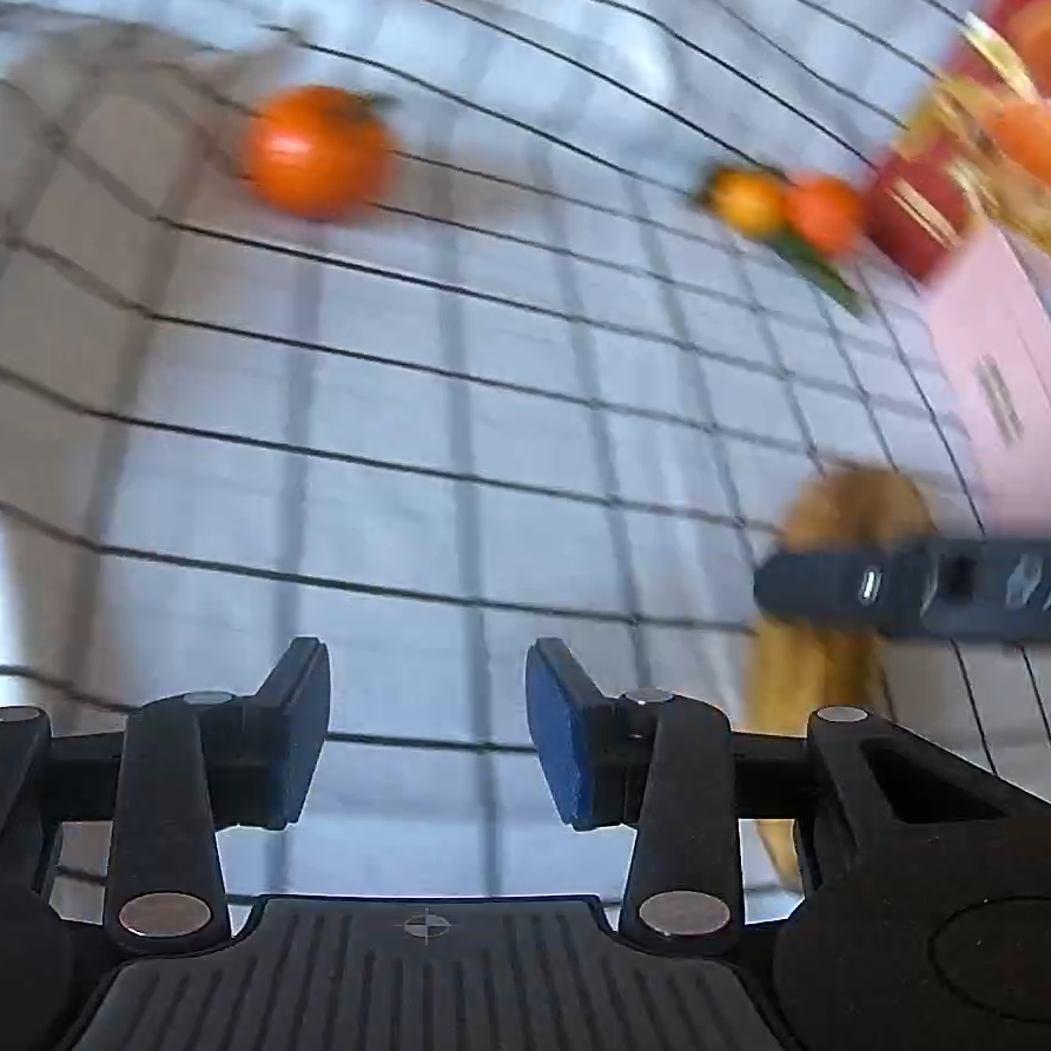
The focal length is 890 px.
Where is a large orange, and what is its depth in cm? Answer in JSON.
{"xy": [318, 154], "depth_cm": 26.9}
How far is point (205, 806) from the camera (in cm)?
7.7
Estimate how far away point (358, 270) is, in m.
0.28
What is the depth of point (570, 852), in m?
0.19
